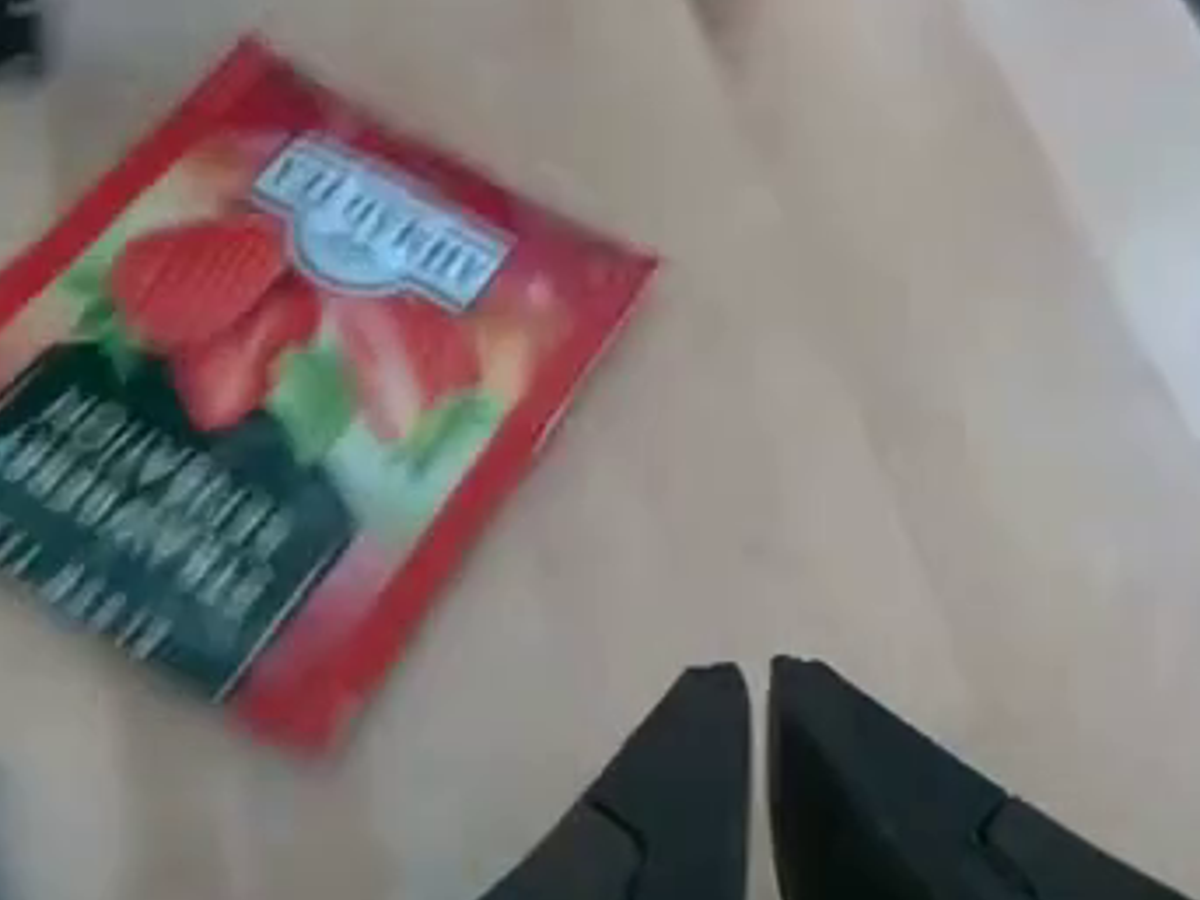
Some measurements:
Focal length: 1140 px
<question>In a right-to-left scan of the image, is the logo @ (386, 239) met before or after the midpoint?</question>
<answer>after</answer>
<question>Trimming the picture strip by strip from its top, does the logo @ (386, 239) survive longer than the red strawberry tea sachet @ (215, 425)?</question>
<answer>no</answer>
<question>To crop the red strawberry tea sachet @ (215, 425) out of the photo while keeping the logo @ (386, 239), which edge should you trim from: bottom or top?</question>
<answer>bottom</answer>
